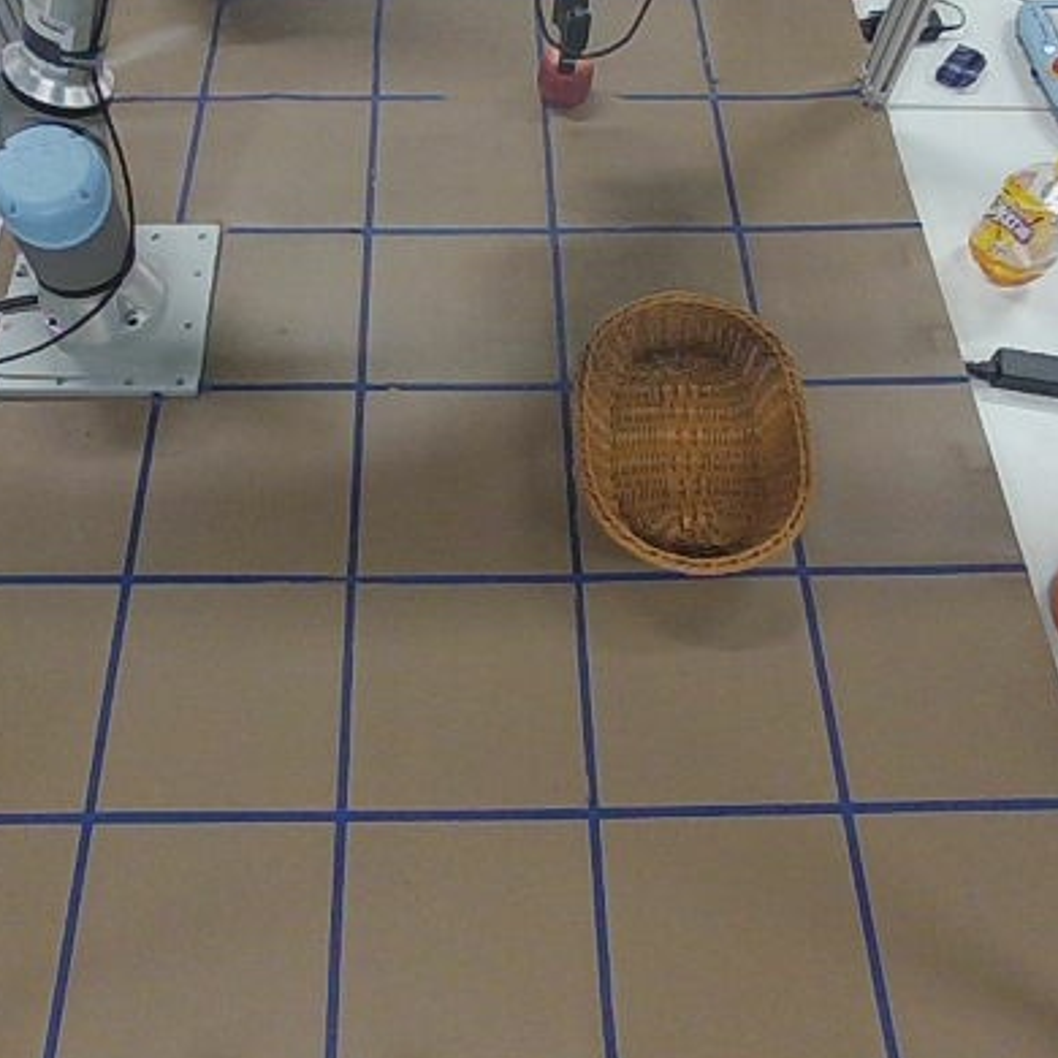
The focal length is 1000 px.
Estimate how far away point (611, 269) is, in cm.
126.6
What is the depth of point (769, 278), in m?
1.256
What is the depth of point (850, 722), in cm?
98.0
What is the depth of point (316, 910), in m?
0.906
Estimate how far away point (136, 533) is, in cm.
108.9
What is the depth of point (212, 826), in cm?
94.3
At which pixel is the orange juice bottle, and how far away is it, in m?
(1032, 221), 1.260 m
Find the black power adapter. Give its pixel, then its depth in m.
(1053, 373), 1.255 m
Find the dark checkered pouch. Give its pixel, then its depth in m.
(961, 66), 1.520 m
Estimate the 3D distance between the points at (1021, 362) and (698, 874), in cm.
77.3
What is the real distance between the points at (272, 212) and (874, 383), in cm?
78.1
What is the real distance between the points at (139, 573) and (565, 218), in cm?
68.8
